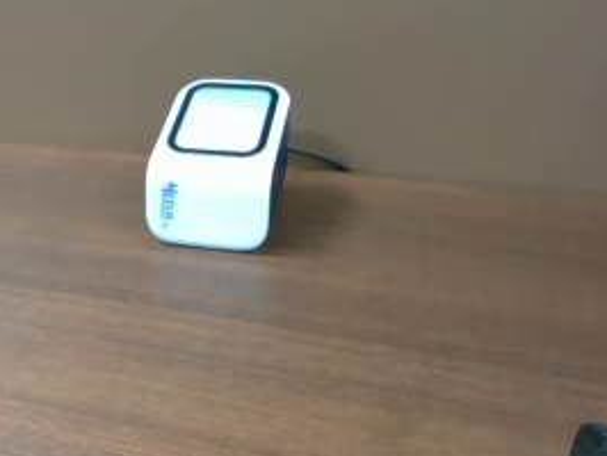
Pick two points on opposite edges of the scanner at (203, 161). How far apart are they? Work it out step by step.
True size ≈ 9.6 cm
Opposite edges: (151, 156), (285, 170)
Size in the image = √((285 - 151)² + (170 - 156)²) = 135 px
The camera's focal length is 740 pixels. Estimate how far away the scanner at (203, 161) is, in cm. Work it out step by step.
Distance from the camera = focal length · true size / size in the image = 740 · 9.6 / 135 = 52.6 cm
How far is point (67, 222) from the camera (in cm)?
58.0
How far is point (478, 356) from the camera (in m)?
0.412
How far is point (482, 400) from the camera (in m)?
0.378
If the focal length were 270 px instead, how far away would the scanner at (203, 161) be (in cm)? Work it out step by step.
Distance from the camera = focal length · true size / size in the image = 270 · 9.6 / 135 = 19.2 cm
